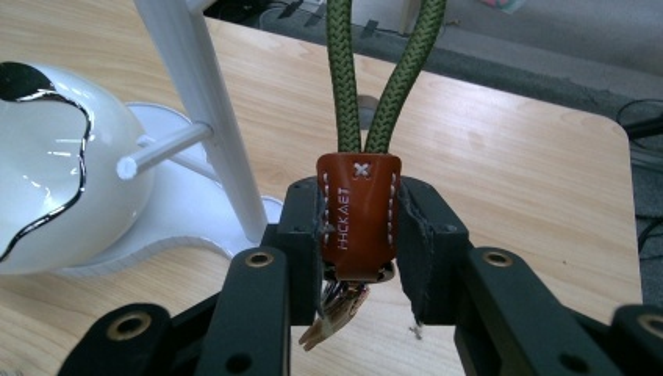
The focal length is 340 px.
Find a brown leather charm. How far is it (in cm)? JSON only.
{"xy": [357, 176], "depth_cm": 8.8}
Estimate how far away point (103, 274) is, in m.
0.255
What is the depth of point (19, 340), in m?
0.232
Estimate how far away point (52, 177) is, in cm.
27.0
